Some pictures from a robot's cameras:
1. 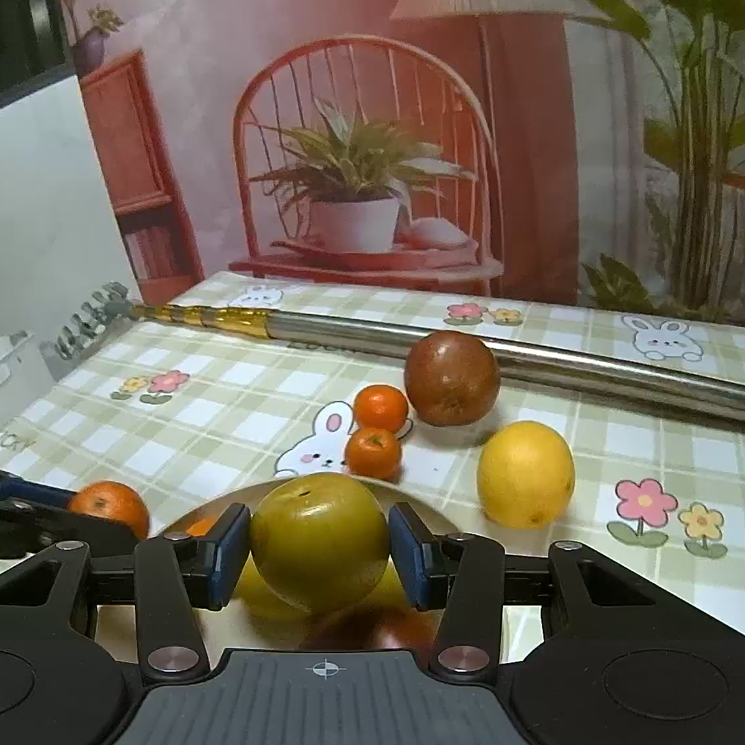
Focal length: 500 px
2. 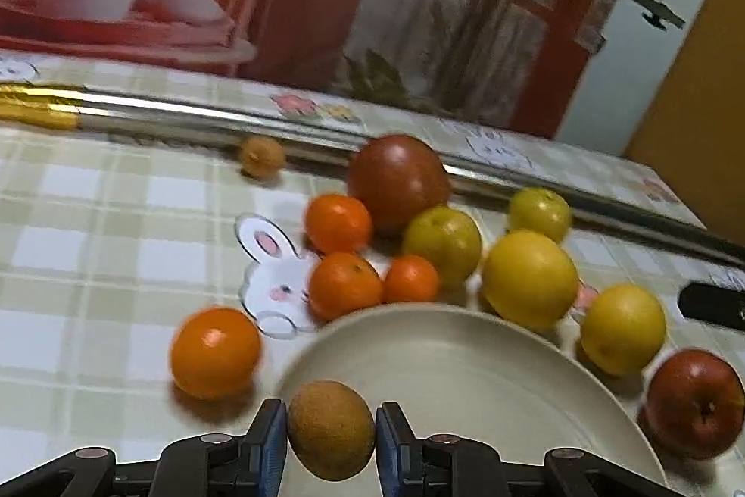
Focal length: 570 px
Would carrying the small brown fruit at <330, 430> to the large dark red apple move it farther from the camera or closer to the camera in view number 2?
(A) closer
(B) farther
B
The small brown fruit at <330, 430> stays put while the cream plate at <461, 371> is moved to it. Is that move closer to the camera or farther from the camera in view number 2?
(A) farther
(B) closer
B
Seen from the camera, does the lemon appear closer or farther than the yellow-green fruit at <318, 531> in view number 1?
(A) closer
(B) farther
B
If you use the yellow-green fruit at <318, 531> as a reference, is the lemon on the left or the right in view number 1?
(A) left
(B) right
B
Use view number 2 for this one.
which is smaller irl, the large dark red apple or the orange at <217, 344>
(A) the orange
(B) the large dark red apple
A
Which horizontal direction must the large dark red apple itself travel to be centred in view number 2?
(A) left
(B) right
A
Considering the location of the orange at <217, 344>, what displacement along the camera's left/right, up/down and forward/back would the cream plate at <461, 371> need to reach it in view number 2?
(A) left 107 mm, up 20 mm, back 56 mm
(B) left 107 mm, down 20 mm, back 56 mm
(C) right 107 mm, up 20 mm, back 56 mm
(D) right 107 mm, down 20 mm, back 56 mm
A
